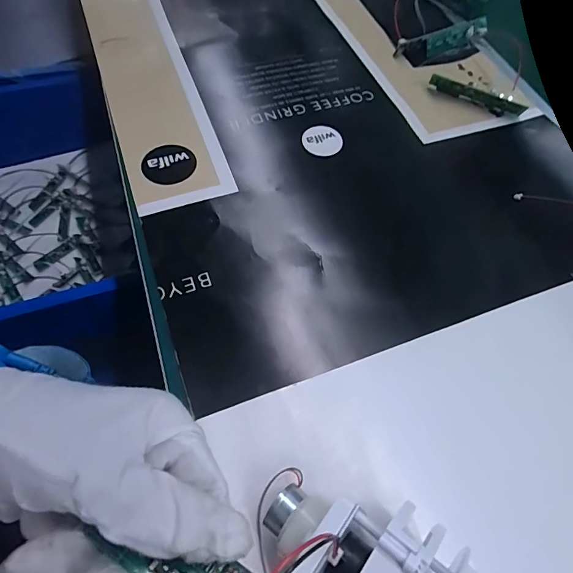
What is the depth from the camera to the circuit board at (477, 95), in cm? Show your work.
Opposite edges: (428, 83), (522, 112)
Physical span across the view ≈ 8.9 cm
Span in pixels = √((522 - 428)² + (112 - 83)²) = 98 px
Focal length ≈ 400 px
Depth = focal length × physical span / span in pixels = 400 × 8.9 / 98 = 36.3 cm
